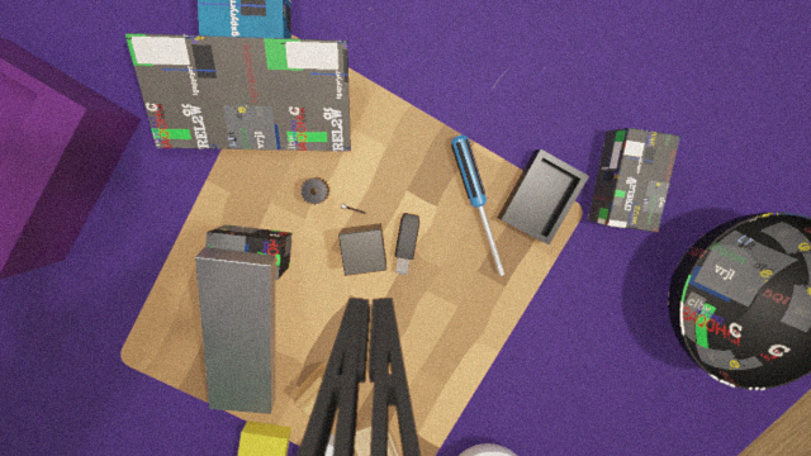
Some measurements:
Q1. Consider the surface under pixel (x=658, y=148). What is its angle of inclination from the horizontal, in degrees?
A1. Approx. 0 deg.

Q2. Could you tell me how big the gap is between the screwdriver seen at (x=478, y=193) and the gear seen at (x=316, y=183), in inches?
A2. Approx. 5 inches.

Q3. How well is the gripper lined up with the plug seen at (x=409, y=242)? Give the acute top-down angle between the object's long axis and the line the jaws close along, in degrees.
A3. Approx. 79 deg.

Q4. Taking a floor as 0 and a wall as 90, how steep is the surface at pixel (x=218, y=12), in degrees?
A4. Approx. 0 deg.

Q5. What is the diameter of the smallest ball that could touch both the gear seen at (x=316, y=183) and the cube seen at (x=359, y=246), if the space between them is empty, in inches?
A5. Approx. 1 inch.

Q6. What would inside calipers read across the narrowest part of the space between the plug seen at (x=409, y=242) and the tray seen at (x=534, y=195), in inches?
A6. Approx. 3 inches.

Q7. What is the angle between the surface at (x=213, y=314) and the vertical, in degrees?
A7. Approx. 72 deg.

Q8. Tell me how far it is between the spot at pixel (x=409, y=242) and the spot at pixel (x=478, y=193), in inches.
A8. Approx. 3 inches.

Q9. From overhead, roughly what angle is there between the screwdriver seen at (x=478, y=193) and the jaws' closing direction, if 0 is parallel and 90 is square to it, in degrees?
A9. Approx. 72 deg.

